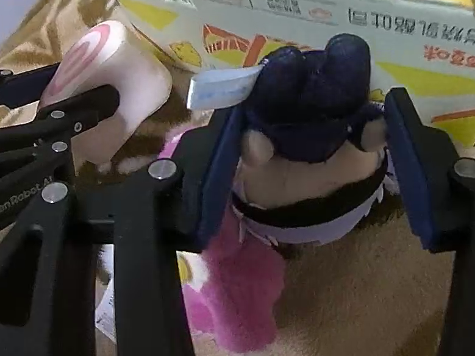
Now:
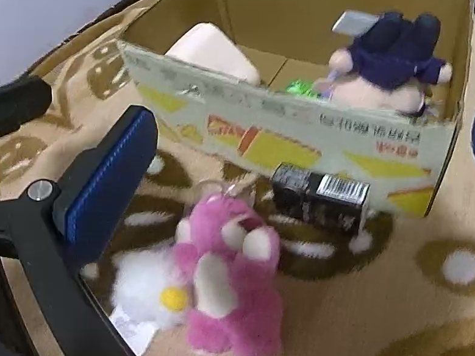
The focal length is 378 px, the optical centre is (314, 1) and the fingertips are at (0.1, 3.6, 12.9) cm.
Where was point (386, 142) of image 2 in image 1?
[438, 46]
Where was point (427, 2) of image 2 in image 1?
out of view
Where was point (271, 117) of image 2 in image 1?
[281, 20]
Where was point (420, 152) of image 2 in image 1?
out of view
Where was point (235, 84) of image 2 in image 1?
out of view
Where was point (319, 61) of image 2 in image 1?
out of view
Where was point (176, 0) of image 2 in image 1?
out of view
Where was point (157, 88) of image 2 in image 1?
out of view
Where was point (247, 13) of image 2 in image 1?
out of view
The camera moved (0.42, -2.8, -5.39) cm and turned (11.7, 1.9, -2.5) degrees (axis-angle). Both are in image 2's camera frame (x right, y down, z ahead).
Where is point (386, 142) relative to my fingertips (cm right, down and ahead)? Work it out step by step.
Same point in image 1: (438, 46)
Lens distortion: large, but it mostly cancels out here
With the camera's turn undone = (438, 46) rotated by (-11.7, -1.9, 2.5) degrees = (426, 132)
Shift in x = 426 - 386 = 40 px
Pixels from centre = 426 - 314 = 112 px
Depth = (focal length * move right - pixels from centre * move ahead) / shift = (378 * 0.42 - 112 * (-5.39)) / 40 = (158.76 - (-603.68)) / 40 = 762.44 / 40 = 19.1 cm
Right of the camera: about 3.9 cm
Down from the camera: about 7.7 cm
Offset = (right, down, depth) - fingertips = (3.9, 7.7, 19.1) - (0.1, 3.6, 12.9) = (3.8, 4.1, 6.2) cm
Would the fingertips close on that exact spot? no
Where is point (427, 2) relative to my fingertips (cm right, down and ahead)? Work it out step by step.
Same point in image 1: out of view, so can't triangulate
Depth: about 29.7 cm
Right of the camera: about 9.2 cm
Down from the camera: about 0.1 cm
Offset = (right, down, depth) - fingertips = (9.2, 0.1, 29.7) - (0.1, 3.6, 12.9) = (9.1, -3.5, 16.8) cm
Would the fingertips close on that exact spot? no
